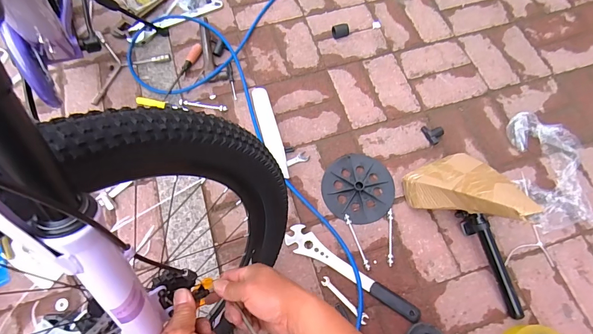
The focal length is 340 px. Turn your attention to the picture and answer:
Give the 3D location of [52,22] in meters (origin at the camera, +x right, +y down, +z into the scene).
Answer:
(-0.379, -0.225, 0.535)

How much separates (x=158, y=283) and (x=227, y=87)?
64.2cm

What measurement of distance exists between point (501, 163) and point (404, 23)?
0.490m

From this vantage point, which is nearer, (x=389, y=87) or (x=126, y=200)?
(x=126, y=200)

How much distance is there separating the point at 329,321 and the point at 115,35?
3.261 ft

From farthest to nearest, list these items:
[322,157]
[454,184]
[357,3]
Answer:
[357,3] > [322,157] > [454,184]

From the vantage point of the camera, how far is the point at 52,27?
0.535 meters

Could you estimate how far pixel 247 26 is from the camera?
3.370 feet

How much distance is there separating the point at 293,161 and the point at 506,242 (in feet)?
1.680

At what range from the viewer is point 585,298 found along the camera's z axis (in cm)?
70.8

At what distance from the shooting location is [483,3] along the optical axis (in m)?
1.062

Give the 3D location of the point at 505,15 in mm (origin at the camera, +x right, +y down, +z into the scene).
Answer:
(636, -460, 1047)

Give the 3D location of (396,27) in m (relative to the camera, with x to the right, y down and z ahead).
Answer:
(0.297, -0.415, 1.023)

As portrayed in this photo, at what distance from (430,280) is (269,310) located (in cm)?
45.3

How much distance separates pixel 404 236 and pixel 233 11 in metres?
0.814

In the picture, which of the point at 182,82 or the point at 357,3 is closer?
the point at 182,82

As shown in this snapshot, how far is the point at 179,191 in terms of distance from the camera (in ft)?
2.650

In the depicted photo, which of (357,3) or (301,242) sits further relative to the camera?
(357,3)

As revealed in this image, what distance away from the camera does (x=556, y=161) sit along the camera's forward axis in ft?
2.743

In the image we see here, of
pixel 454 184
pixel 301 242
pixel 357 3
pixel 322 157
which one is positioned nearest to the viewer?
pixel 454 184

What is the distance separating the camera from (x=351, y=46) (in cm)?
98.8

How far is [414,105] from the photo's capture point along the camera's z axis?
2.990 feet

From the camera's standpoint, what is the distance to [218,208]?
2.621 feet
